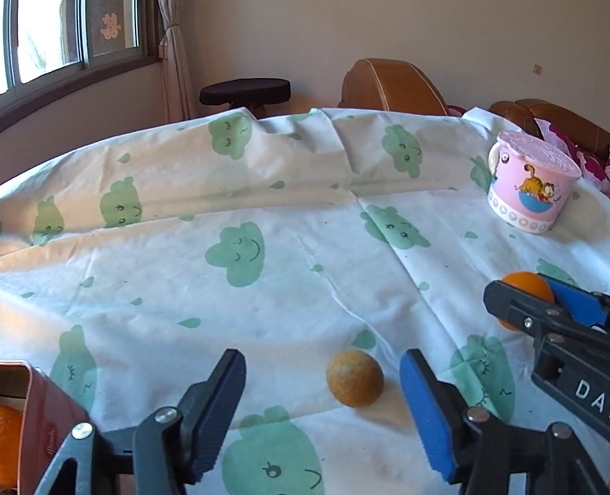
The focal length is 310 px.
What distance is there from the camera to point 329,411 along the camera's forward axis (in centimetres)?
13.0

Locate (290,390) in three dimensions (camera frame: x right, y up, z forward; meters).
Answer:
(-0.008, -0.070, 0.138)

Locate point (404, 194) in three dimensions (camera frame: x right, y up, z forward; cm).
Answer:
(9.8, 5.4, 28.9)

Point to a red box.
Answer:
(38, 428)

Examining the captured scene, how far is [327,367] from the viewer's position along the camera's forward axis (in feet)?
0.45

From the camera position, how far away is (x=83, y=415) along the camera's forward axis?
0.11 metres

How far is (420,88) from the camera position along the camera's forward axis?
1.07 m

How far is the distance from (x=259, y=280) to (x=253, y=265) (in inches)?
0.63

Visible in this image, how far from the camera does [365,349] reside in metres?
0.16

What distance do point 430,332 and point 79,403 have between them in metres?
0.21

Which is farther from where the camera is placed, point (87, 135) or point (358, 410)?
point (87, 135)

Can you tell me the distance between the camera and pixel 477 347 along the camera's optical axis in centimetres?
15.2

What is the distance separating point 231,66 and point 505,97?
2220mm

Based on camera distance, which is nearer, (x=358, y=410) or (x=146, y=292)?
(x=358, y=410)

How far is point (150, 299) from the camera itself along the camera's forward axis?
18.1 centimetres

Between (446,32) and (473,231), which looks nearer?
(473,231)

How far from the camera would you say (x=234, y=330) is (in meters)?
0.17

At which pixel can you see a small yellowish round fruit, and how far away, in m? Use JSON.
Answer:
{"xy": [355, 377], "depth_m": 0.126}

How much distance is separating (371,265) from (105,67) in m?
1.88
